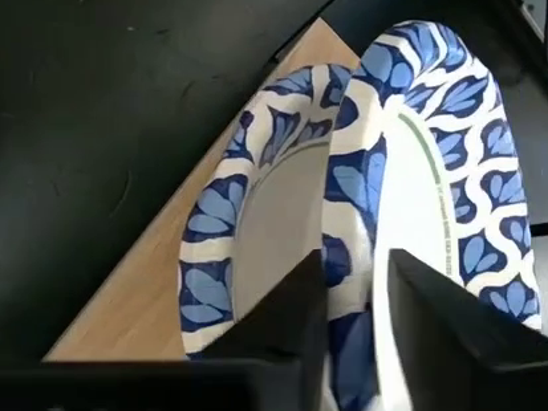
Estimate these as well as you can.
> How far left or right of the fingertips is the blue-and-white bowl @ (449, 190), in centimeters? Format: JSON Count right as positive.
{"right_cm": 3.8}
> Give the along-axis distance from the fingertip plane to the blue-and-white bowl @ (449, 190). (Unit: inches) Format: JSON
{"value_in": 2.7}
